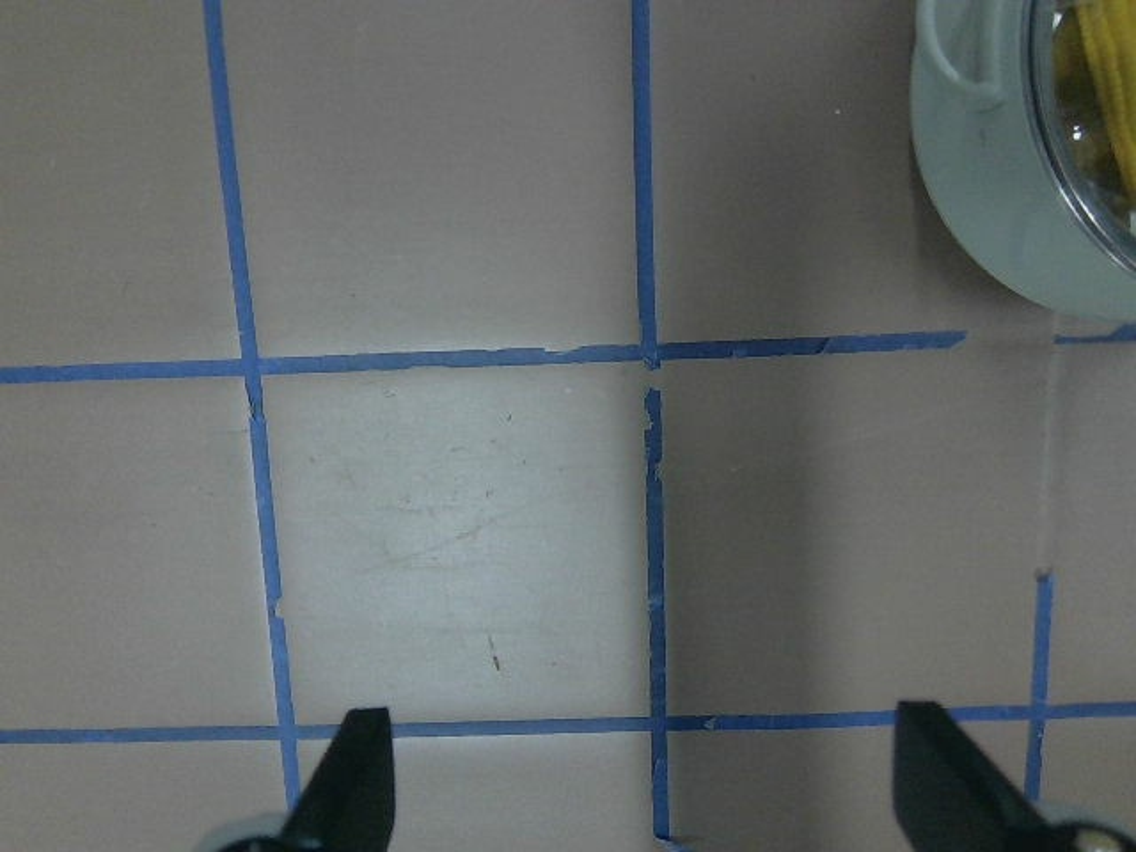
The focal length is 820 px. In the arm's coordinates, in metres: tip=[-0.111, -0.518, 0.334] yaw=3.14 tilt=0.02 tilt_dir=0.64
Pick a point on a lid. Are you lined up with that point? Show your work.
Lid: pixel (1083, 39)
Spot straight below the gripper: (605, 454)
Offset right in the image: about 0.232 m
Offset up in the image: about 0.207 m
Image right, in the arm's axes = (cos(yaw), sin(yaw)) = (cos(3.14), sin(3.14)) = (-1.000, 0.002)
Image up, in the arm's axes = (-sin(yaw), cos(yaw)) = (-0.002, -1.000)
Move = offset right * image right + offset up * image up = 0.232 * (-1.000, 0.002) + 0.207 * (-0.002, -1.000) = (-0.232, -0.207) m
Goal = tip + move = (-0.111, -0.518) + (-0.232, -0.207) = (-0.343, -0.725) m
Length of the move = sqrt((-0.232)^2 + (-0.207)^2) = 0.311 m
Lined up (within 0.02 m)? 0.311 >= 0.02, so no
